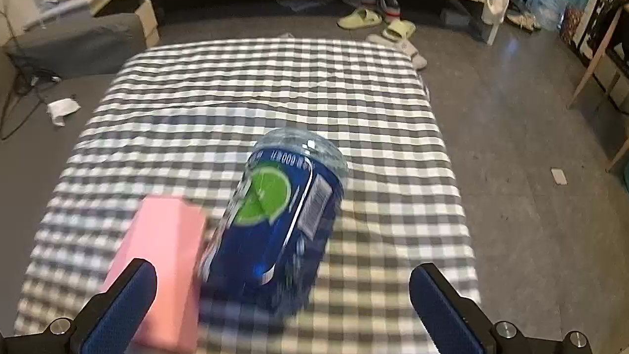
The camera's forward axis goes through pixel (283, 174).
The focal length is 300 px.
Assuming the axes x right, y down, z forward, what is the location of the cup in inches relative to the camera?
(-0.1, 1.0, 6.3)
